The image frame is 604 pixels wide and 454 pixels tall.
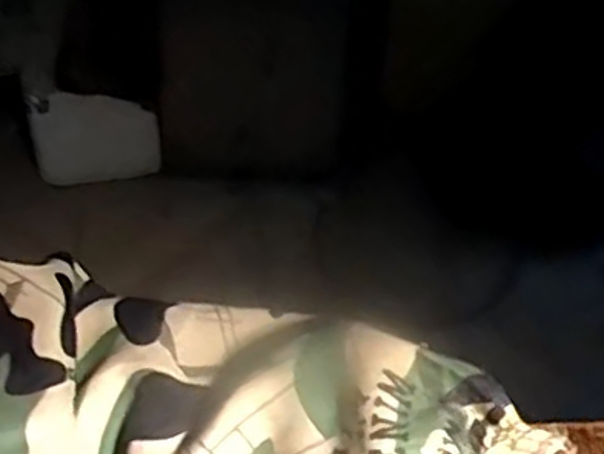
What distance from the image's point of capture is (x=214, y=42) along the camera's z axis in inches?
57.16

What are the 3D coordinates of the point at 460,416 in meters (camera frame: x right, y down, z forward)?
(0.047, 0.056, 0.276)

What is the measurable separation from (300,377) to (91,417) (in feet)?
0.248

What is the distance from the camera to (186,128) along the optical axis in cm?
156.3

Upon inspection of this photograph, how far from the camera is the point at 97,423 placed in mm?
314

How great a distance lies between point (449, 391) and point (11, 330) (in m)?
0.152

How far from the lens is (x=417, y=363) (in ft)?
0.963

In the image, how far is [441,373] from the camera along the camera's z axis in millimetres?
291

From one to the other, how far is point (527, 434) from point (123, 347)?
5.53 inches

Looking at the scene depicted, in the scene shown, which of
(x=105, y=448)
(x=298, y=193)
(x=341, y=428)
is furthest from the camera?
(x=298, y=193)

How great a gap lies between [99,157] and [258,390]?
134.5 cm

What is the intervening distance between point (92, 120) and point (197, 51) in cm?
22.3

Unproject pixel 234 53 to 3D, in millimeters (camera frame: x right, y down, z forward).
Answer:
(-104, -266, 1466)

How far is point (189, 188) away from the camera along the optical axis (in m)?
1.747

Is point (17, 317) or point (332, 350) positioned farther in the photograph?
point (17, 317)

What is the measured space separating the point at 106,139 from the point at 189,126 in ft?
0.457

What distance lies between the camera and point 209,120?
1561mm

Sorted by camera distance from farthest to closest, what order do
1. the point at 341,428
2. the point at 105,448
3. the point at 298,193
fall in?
the point at 298,193 → the point at 105,448 → the point at 341,428

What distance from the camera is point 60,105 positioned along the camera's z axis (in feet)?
4.958

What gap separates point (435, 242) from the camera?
5.558ft

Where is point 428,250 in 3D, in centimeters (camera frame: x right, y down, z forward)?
(22.8, 4.2, 170.1)
